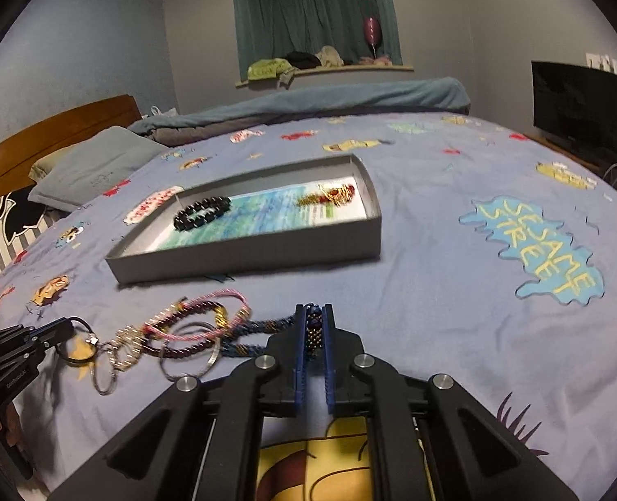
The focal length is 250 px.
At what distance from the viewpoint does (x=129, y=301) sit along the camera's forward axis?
8.14 inches

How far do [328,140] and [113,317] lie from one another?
1.946 feet

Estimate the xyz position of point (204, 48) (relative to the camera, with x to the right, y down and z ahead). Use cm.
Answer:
(-99.2, -192.1, 165.7)

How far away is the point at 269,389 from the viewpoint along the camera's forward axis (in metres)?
0.064

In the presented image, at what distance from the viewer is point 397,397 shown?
0.055 metres

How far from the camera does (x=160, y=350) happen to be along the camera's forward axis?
0.148 meters

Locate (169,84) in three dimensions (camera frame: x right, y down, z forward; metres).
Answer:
(-1.358, -1.615, 1.777)

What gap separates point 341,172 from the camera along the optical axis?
1.120ft

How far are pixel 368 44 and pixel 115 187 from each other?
2769 millimetres

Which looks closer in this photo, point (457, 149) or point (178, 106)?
point (457, 149)

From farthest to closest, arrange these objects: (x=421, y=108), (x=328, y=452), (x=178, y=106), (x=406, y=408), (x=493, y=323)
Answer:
1. (x=178, y=106)
2. (x=421, y=108)
3. (x=493, y=323)
4. (x=328, y=452)
5. (x=406, y=408)

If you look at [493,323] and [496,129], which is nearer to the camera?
[493,323]

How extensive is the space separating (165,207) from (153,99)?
2.101 meters

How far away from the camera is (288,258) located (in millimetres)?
197

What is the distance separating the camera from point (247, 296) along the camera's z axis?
0.603 ft

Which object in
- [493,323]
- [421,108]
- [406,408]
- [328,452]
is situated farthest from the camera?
[421,108]

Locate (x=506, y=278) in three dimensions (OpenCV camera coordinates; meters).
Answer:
(0.149, 0.020, 0.145)

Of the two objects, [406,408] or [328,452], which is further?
[328,452]

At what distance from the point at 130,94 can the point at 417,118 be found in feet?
6.615

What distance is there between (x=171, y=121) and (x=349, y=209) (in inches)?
53.10

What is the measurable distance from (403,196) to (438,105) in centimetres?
100.5

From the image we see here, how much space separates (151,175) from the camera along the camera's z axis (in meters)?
0.700

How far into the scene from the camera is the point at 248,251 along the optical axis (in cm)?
19.5
